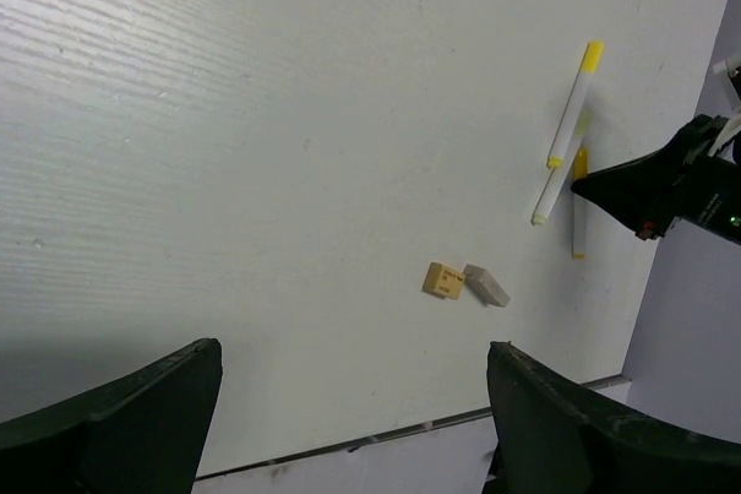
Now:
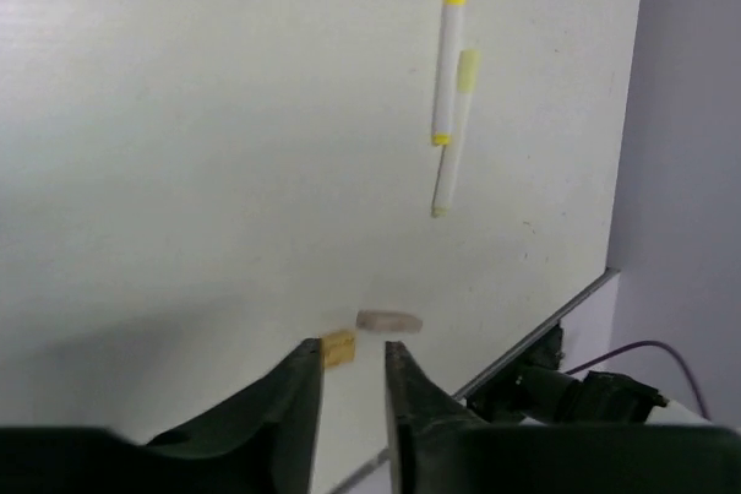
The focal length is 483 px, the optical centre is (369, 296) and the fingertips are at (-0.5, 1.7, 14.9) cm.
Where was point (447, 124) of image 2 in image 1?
[561, 152]
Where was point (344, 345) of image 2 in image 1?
[456, 277]
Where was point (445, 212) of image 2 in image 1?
[543, 221]
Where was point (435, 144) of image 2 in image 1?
[548, 165]
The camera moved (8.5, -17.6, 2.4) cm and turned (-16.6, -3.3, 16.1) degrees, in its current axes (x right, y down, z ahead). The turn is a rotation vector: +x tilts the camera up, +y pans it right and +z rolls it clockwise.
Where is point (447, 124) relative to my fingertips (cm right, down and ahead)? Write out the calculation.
Match in image 1: (561, 152)
Lens distortion: small
Corrected for the turn = (561, 152) rotated by (16.6, 3.3, -16.1) degrees = (550, -90)
Shift in y = -90 − 124 = -214 px
Pixels from centre = -90 − 296 = -386 px
Depth = (focal length × move down − pixels from centre × move ahead) ÷ shift = (483 × (-17.6) − (-386) × 2.4) ÷ (-214) = (-8500.8 − (-926.4)) ÷ (-214) = -7574.4 ÷ (-214) = 35.4 cm
Right of the camera = (x − centre x) × depth ÷ focal length = (447 − 369) × 35.4 ÷ 483 = 5.7 cm
Down from the camera = (y − centre y) × depth ÷ focal length = (124 − 296) × 35.4 ÷ 483 = -12.6 cm
From the fingertips = (right, down, depth) − fingertips = (5.7, -12.6, 35.4) − (-0.5, 1.7, 14.9) = (6.2, -14.3, 20.5) cm
Between the fingers? no
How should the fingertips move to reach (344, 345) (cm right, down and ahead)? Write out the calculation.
Match in image 1: (456, 277)
Lens distortion: small
Corrected for the turn = (456, 277) rotated by (16.6, 3.3, -16.1) degrees = (461, 102)
Shift in y = 102 − 345 = -243 px
Pixels from centre = 102 − 296 = -194 px
Depth = (focal length × move down − pixels from centre × move ahead) ÷ shift = (483 × (-17.6) − (-194) × 2.4) ÷ (-243) = (-8500.8 − (-465.6)) ÷ (-243) = -8035.2 ÷ (-243) = 33.1 cm
Right of the camera = (x − centre x) × depth ÷ focal length = (344 − 369) × 33.1 ÷ 483 = -1.7 cm
Down from the camera = (y − centre y) × depth ÷ focal length = (345 − 296) × 33.1 ÷ 483 = 3.4 cm
From the fingertips = (right, down, depth) − fingertips = (-1.7, 3.4, 33.1) − (-0.5, 1.7, 14.9) = (-1.2, 1.7, 18.2) cm
Between the fingers? no
